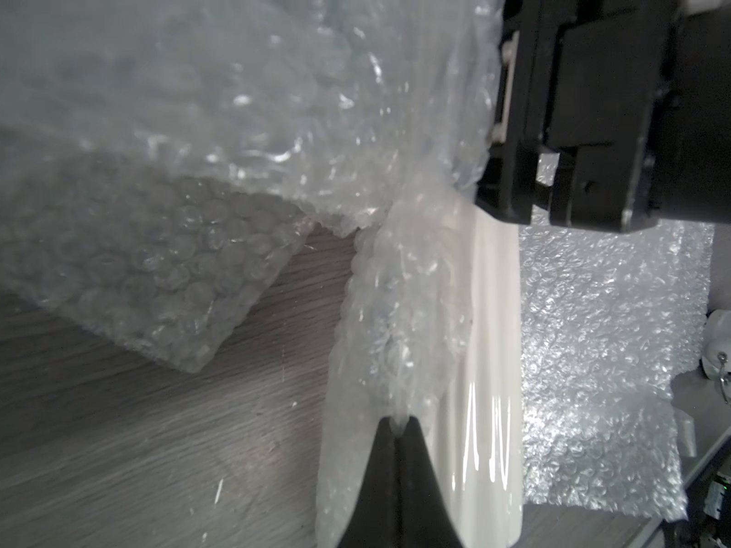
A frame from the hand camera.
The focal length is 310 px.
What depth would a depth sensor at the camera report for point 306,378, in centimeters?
15.0 centimetres
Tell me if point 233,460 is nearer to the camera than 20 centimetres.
yes
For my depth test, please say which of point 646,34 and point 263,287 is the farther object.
point 263,287
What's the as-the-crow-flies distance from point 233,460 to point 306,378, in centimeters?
4.1 centimetres
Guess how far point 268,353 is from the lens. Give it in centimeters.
14.3 centimetres
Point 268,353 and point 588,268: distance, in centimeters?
20.8 centimetres
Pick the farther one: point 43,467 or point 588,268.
point 588,268
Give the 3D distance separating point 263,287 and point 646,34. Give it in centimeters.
14.3 centimetres
